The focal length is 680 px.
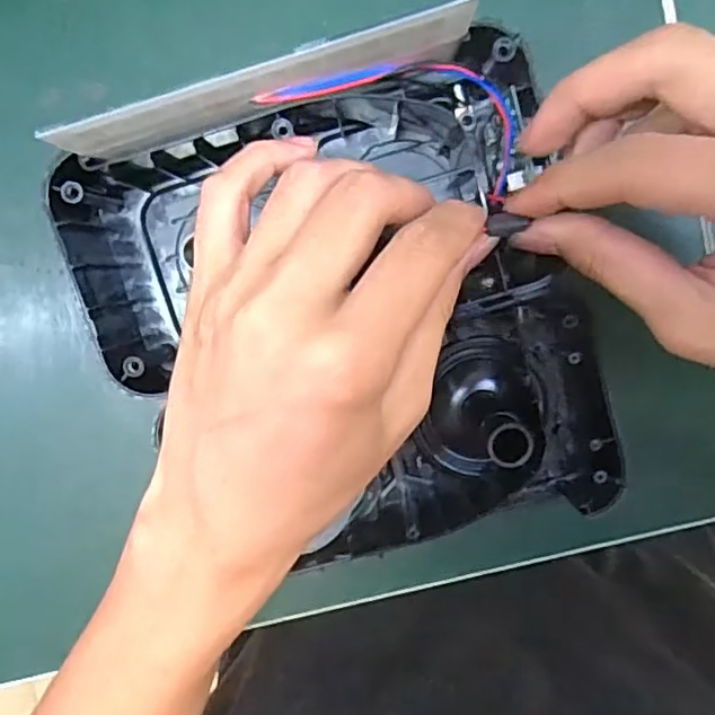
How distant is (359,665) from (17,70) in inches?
11.86

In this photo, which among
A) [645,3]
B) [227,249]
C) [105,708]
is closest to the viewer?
[227,249]

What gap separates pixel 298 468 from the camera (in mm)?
191

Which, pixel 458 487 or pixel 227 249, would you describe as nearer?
pixel 227 249

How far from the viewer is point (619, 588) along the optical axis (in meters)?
0.38

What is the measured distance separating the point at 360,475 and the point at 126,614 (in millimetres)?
99

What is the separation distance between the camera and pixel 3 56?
295mm

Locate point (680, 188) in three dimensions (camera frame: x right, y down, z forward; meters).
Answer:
(0.085, -0.044, 0.180)

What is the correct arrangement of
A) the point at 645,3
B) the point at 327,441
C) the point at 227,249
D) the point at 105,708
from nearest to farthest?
the point at 327,441, the point at 227,249, the point at 105,708, the point at 645,3

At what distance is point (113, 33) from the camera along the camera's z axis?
29.0 cm

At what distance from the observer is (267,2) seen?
284 millimetres

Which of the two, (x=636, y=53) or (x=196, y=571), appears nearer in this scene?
(x=636, y=53)

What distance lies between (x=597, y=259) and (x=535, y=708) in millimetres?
181

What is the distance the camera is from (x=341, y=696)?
29.3cm

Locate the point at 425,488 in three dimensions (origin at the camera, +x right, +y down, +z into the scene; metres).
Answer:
(0.031, 0.060, 0.307)

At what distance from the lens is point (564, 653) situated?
0.31 metres

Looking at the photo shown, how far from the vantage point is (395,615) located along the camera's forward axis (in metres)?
0.35

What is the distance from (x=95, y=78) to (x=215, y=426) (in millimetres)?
182

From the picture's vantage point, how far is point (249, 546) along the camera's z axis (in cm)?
20.9

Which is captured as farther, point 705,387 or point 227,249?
point 705,387

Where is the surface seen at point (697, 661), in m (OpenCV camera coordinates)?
(0.157, 0.141, 0.310)

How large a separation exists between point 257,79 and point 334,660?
0.25m

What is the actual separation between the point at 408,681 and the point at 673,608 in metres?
0.16
